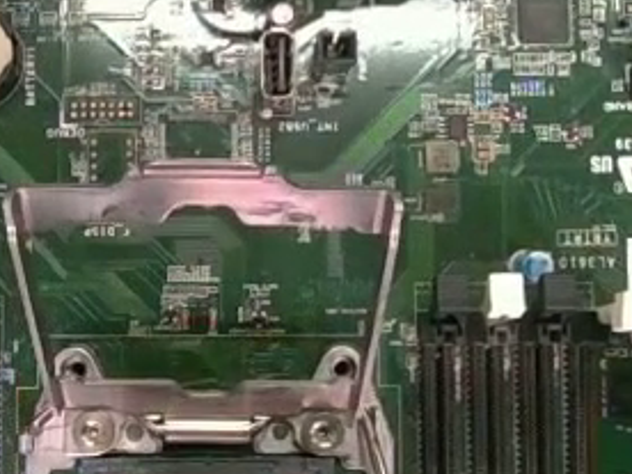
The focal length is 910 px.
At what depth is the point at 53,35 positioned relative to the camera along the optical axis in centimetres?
19.2

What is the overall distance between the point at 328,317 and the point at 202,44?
0.209ft

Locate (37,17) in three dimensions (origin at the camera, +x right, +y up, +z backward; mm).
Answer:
(-60, 47, -192)

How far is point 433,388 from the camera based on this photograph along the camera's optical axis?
190 millimetres

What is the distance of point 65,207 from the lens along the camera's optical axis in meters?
0.14

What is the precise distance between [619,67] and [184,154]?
9.4 cm

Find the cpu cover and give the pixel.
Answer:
[207, 184]

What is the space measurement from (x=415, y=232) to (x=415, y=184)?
0.01 m

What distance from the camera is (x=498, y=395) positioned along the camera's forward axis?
0.624 ft

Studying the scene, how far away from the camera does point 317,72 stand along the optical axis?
195 mm

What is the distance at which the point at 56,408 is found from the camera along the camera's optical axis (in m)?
0.18

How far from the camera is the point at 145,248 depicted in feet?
0.62

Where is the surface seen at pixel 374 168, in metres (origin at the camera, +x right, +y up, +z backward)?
(0.012, 0.014, -0.195)

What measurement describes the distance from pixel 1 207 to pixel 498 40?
0.11 meters

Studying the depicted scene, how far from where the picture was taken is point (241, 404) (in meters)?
0.18
